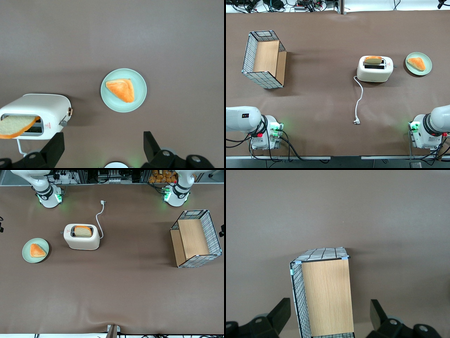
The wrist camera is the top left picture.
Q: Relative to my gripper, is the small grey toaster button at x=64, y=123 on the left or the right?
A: left
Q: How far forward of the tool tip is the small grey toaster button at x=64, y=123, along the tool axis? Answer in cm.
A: 32.4 centimetres
